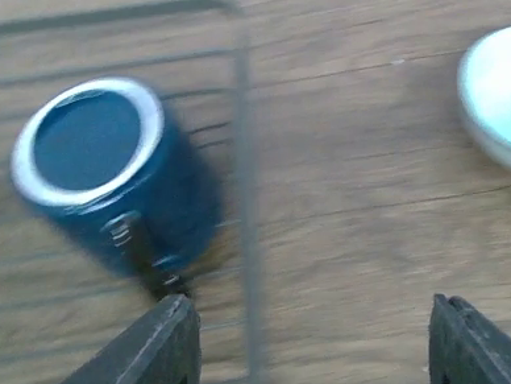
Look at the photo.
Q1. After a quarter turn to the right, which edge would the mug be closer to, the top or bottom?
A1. top

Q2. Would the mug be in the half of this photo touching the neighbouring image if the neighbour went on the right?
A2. no

